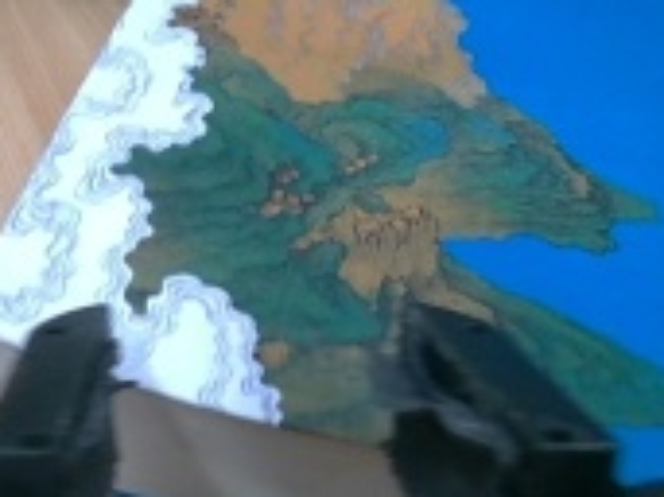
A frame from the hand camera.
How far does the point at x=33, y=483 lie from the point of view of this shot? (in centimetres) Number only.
6.6
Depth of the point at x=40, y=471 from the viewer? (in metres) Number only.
0.066
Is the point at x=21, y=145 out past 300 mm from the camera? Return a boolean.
false
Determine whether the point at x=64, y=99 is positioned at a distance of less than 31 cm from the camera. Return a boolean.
true
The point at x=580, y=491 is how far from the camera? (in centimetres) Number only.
7.2
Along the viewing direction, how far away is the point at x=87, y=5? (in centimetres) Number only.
21.8
